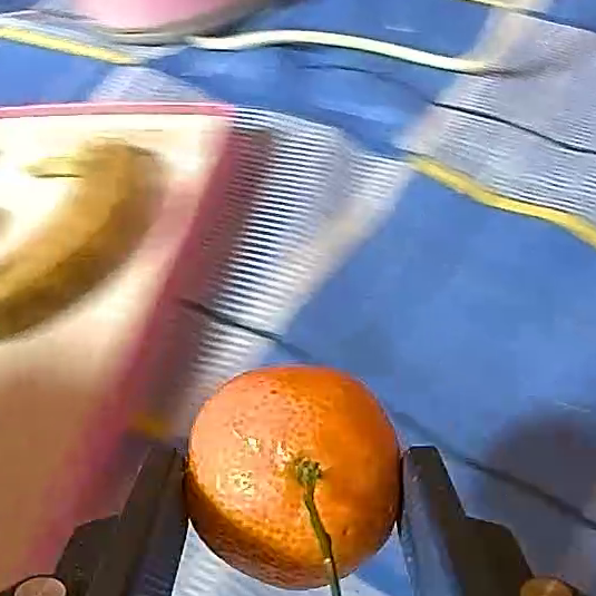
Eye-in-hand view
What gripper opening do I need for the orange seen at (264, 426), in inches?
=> About 1.4 in across.
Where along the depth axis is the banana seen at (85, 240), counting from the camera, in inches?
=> It's about 10.1 in away.
